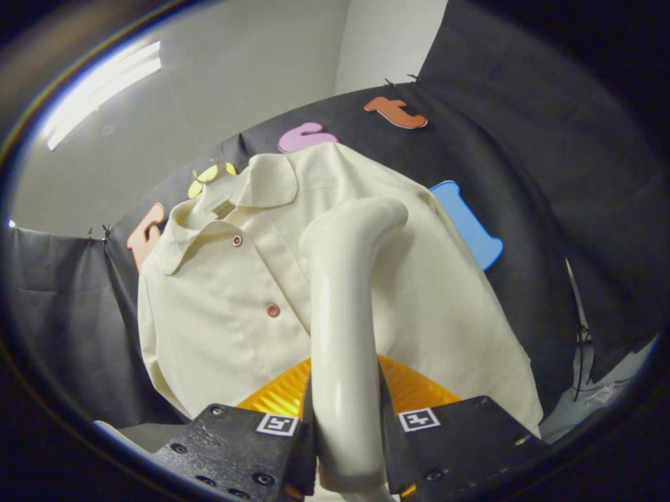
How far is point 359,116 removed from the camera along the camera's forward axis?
0.73 meters

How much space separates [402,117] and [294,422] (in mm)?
967

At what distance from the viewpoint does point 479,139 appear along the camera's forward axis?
0.59 m

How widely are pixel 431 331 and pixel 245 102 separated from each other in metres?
2.24

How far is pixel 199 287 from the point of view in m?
0.20

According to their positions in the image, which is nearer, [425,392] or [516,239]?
[425,392]

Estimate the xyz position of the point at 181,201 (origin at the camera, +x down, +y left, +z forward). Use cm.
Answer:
(-20.7, 55.3, 66.8)

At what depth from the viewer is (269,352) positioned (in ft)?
0.55

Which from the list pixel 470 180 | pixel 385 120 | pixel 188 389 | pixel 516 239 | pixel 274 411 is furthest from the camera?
pixel 385 120

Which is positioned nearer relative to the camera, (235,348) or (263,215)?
(235,348)

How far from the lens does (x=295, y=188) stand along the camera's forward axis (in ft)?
0.77

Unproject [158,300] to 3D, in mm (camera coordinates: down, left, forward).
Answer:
(64, 213, 207)

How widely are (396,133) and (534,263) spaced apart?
25.26 inches

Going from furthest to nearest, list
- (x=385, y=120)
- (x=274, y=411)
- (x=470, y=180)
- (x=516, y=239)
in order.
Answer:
(x=385, y=120), (x=470, y=180), (x=516, y=239), (x=274, y=411)

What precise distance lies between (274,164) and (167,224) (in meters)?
0.16

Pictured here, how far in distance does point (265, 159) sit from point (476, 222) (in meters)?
0.53

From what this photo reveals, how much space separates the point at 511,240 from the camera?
475 mm

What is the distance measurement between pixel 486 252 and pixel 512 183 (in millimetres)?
298

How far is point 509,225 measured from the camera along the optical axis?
0.49m

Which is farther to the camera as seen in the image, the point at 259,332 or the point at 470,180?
the point at 470,180

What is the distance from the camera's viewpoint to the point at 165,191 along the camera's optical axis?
0.70m

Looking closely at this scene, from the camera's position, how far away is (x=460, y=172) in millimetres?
582

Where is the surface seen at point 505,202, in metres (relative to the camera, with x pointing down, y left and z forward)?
(-0.166, -0.481, 0.506)
